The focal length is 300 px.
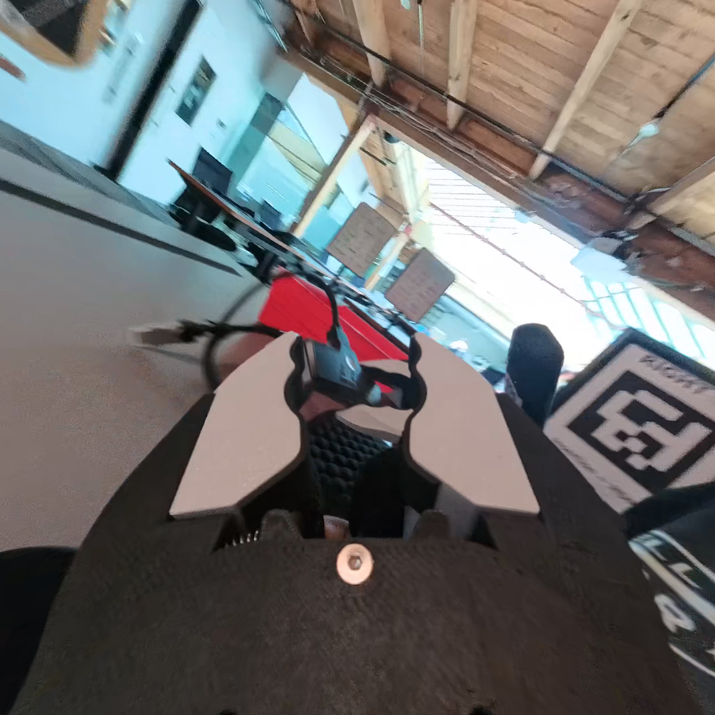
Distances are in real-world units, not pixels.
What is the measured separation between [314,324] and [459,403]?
0.42 m

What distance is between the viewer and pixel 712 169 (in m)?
2.33

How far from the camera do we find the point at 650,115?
2520 millimetres

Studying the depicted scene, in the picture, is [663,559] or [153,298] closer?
[663,559]

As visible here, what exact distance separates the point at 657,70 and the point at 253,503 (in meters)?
3.81

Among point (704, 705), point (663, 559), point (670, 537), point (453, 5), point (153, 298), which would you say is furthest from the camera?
point (453, 5)

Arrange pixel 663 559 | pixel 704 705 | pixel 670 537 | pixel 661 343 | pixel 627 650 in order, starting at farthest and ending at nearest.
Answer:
pixel 661 343 → pixel 670 537 → pixel 663 559 → pixel 704 705 → pixel 627 650

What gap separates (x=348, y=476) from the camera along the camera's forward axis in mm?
276

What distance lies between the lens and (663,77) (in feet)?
7.36

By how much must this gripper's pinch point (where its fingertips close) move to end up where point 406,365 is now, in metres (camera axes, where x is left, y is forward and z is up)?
(-0.049, 0.151, -0.017)

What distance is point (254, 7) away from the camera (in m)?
4.03

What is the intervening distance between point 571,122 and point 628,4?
1407 mm

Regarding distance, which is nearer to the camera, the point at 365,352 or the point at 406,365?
the point at 406,365

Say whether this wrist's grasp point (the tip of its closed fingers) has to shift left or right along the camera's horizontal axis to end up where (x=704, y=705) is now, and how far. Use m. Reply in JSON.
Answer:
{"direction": "right", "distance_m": 0.157}

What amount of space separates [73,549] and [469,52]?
4.55 metres

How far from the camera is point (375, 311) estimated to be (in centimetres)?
229.9

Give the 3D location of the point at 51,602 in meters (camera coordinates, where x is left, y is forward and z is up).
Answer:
(0.098, 0.097, -0.079)

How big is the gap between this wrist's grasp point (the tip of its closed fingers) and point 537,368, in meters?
0.15

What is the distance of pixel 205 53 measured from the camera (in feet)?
12.80

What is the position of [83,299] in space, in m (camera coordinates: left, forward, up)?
(0.248, 0.271, 0.053)

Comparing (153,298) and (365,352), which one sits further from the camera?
(365,352)

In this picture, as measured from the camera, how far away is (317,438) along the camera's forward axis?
0.30 metres

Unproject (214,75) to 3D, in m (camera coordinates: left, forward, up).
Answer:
(1.983, 4.166, 3.922)

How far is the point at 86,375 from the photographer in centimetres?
20.3

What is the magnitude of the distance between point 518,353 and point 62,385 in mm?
309

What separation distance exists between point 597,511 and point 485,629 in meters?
0.04

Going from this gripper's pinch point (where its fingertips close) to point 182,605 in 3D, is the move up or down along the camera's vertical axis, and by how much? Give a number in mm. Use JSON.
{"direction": "down", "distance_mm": 47}
